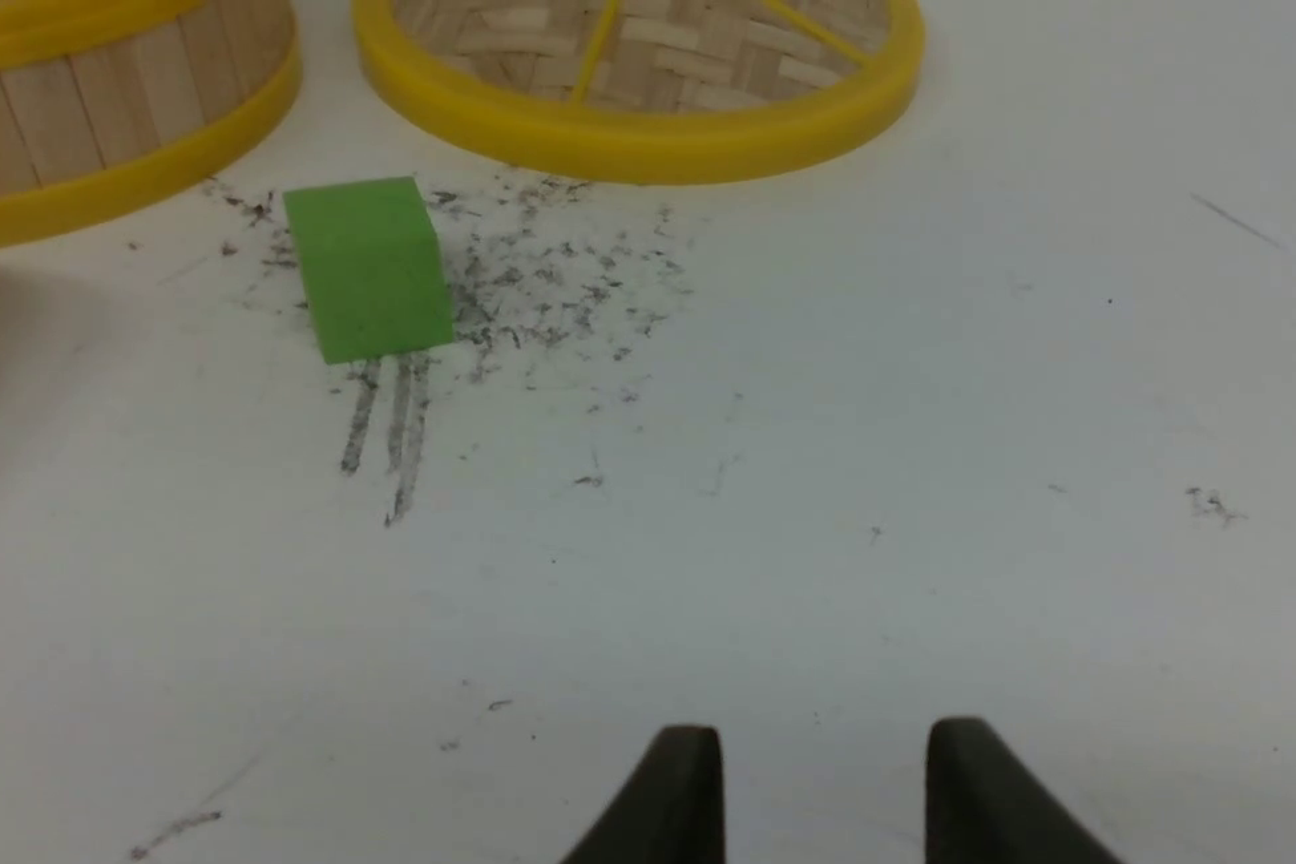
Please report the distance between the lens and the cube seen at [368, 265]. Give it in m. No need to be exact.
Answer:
The camera is 0.32 meters from the cube seen at [368, 265].
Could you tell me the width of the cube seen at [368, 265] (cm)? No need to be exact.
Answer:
It measures about 4 centimeters.
